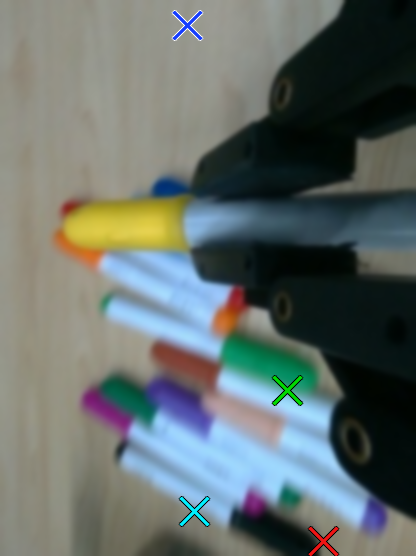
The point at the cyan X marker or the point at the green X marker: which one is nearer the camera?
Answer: The closer one is the point at the green X marker.
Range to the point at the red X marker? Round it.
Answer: Roughly 0.20m.
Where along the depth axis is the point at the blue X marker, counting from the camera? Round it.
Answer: 0.18m.
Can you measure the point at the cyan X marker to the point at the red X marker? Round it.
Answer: The distance is about 0.08m.
